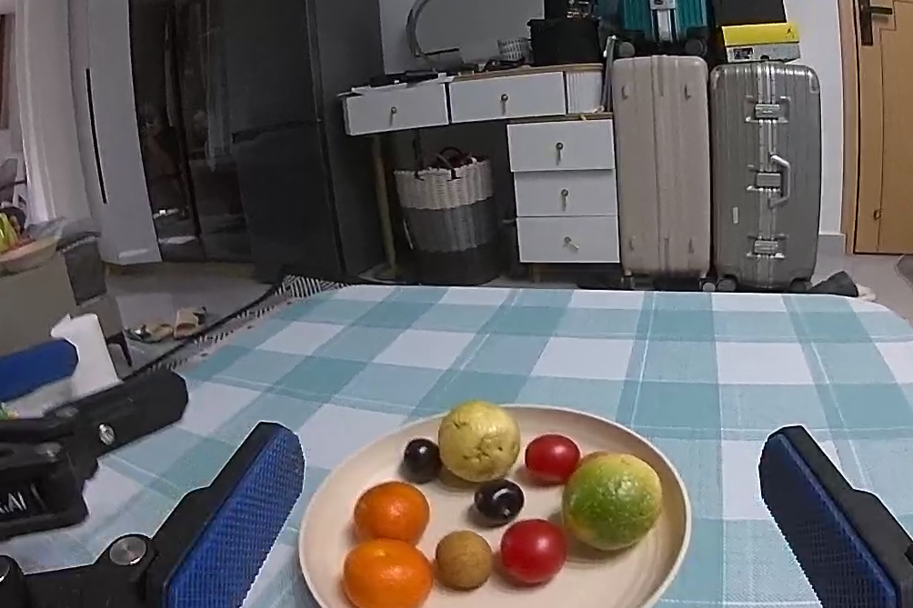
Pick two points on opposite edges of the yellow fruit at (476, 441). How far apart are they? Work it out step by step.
Real span ≈ 4.8 cm
Endpoints: (438, 450), (520, 433)
Span in pixels = √((520 − 438)² + (450 − 433)²) = 84 px
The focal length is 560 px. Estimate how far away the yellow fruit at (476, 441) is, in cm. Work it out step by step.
Depth = focal length × real span ÷ span in pixels = 560 × 4.8 ÷ 84 = 32.0 cm
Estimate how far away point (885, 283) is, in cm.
171.3
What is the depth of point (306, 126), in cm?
195.6
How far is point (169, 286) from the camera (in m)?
2.379
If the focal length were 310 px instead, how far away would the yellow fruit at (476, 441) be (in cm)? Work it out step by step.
Depth = focal length × real span ÷ span in pixels = 310 × 4.8 ÷ 84 = 17.7 cm
